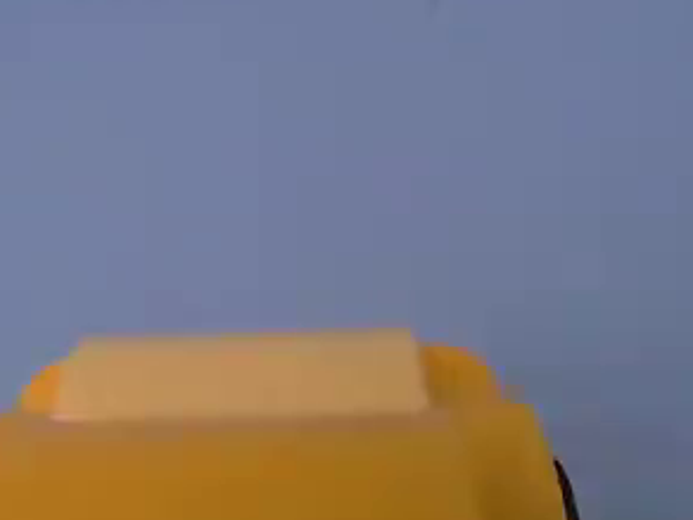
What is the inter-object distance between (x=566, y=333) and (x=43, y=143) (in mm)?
115

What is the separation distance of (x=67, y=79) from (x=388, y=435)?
15.5cm

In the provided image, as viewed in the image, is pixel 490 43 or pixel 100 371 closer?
pixel 100 371

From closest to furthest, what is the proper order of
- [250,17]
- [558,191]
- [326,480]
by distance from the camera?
[326,480] → [558,191] → [250,17]

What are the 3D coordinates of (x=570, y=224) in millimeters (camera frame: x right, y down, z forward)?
(44, -7, 189)

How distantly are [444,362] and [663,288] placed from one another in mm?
101

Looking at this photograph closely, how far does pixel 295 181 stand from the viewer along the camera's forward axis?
19.4 cm

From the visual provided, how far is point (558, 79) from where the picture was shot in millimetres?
204

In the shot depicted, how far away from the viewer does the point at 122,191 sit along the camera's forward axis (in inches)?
7.60

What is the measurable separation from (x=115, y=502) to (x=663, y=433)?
0.410ft

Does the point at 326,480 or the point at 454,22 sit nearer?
the point at 326,480

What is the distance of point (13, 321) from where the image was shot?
18.0 cm

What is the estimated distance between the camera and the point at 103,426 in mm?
77

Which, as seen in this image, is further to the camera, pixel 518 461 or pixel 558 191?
pixel 558 191

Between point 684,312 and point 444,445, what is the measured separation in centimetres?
11.8

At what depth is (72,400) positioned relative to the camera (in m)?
0.082

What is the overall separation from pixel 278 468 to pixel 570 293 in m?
0.120

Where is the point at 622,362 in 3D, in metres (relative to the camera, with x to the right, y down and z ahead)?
(0.050, 0.019, 0.176)

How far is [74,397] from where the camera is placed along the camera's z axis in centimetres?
8.2

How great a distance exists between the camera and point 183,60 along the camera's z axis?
0.682 ft

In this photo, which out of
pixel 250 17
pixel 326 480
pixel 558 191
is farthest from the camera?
pixel 250 17

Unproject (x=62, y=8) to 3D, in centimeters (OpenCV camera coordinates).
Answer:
(-6.6, -5.9, 21.5)

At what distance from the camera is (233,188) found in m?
0.193
